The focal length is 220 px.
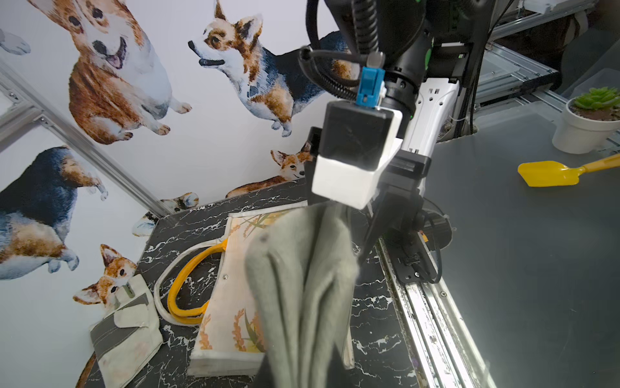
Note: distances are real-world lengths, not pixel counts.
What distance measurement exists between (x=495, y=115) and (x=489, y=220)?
363 millimetres

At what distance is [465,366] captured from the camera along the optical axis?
0.334 meters

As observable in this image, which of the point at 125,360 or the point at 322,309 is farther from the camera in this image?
the point at 125,360

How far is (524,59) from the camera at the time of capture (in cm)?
70.0

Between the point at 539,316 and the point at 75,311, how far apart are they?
949mm

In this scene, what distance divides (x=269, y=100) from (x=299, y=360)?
58.5 centimetres

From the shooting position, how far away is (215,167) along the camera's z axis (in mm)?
712

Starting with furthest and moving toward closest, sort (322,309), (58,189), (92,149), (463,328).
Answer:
(92,149), (58,189), (463,328), (322,309)

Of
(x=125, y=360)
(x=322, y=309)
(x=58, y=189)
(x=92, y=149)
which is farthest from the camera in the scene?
(x=92, y=149)

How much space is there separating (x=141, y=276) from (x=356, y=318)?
0.607 meters

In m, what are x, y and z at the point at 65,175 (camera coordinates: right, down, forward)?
(-0.628, -0.034, 0.570)

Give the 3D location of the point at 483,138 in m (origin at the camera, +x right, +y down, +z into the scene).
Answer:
(0.497, -0.132, 0.597)

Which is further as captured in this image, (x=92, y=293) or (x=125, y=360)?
(x=92, y=293)

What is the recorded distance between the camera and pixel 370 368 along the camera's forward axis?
36.3 cm

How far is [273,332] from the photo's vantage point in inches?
2.88

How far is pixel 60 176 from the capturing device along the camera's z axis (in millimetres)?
561

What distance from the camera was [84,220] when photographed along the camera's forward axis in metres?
0.589

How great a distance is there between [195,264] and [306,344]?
0.613 m

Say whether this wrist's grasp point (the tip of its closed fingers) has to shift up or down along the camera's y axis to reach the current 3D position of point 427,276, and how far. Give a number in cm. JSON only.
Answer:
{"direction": "down", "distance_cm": 10.5}

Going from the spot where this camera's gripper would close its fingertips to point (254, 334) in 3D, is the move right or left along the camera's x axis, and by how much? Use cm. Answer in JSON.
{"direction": "left", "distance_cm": 9.2}

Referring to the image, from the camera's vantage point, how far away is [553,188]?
1.506ft

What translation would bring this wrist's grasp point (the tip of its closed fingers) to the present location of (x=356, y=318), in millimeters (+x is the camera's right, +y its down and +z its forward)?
(102, 181, 319)

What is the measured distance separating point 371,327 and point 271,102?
1.753 ft

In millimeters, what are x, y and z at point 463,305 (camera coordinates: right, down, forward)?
(281, 191, 380)

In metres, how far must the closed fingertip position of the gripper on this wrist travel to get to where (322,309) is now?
0.015

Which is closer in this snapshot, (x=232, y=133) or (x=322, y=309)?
(x=322, y=309)

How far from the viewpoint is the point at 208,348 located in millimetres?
381
